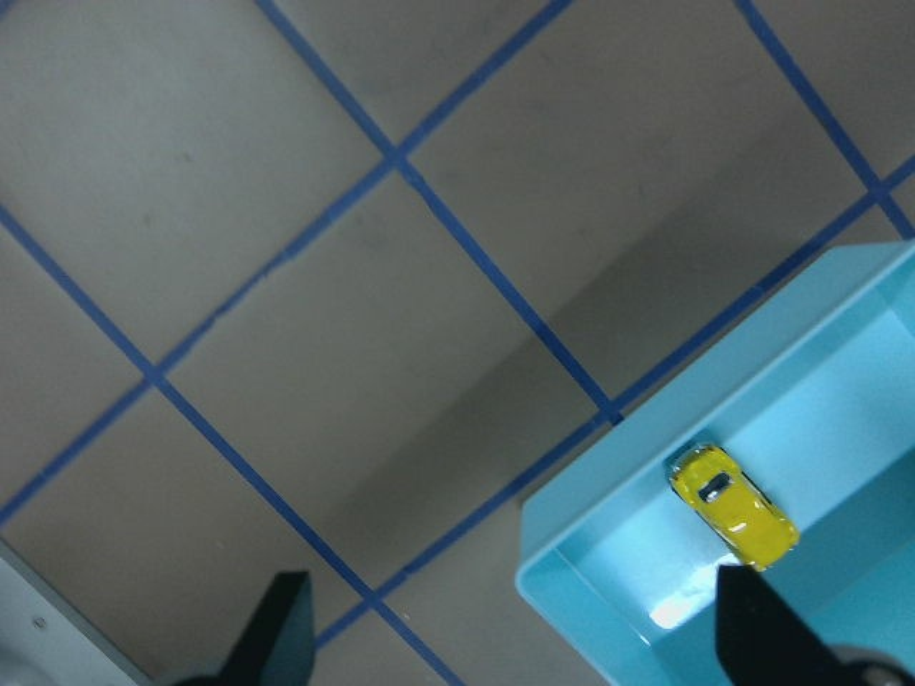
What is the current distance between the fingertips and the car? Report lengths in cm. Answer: 35.4 centimeters, roughly.
